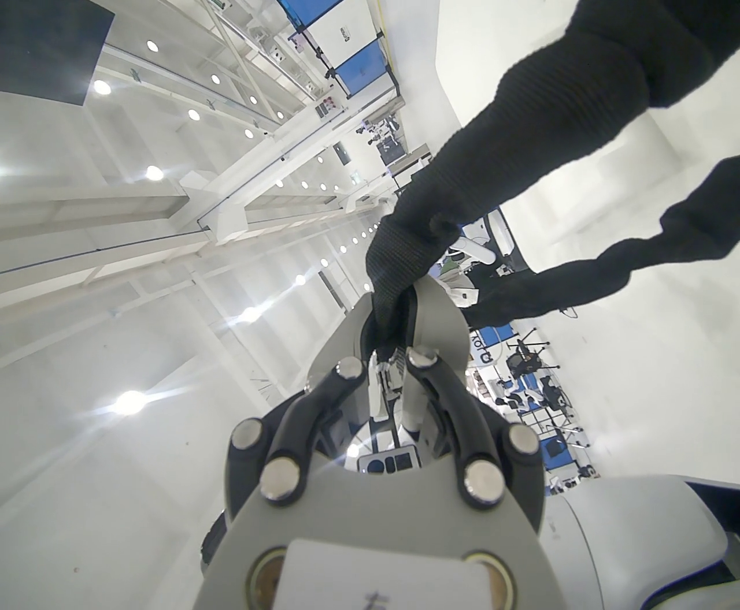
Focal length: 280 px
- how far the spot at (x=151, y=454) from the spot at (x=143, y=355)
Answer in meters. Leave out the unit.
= 1.40
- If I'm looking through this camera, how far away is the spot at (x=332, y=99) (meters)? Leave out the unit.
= 5.57
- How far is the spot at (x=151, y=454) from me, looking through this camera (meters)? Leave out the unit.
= 3.43
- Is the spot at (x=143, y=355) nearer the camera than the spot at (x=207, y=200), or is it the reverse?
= spot at (x=143, y=355)
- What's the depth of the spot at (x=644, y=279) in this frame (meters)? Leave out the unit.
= 0.33
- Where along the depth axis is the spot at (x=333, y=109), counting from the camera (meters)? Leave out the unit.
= 5.59
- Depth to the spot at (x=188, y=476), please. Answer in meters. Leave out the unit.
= 3.66
